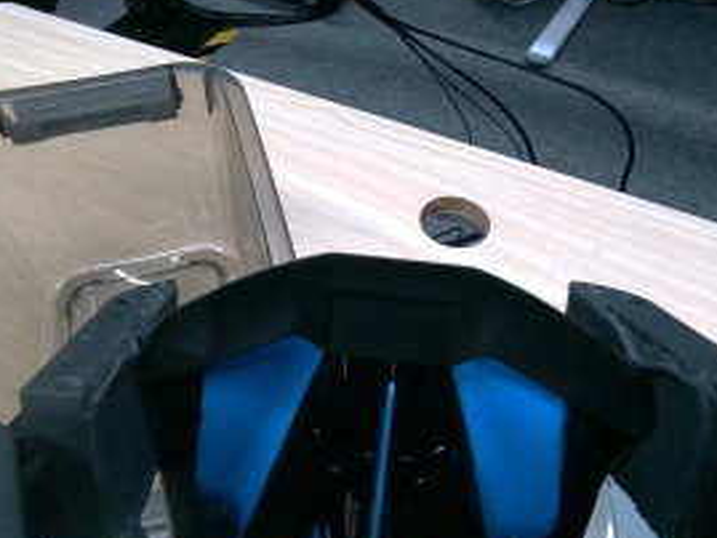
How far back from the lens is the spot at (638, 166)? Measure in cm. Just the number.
138.0
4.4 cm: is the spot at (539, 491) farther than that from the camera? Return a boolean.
True
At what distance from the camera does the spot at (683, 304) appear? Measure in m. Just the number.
0.379
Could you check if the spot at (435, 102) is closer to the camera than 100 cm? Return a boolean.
False
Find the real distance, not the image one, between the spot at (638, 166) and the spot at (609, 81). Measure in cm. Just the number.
33.3
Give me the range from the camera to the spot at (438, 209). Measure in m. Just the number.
0.438
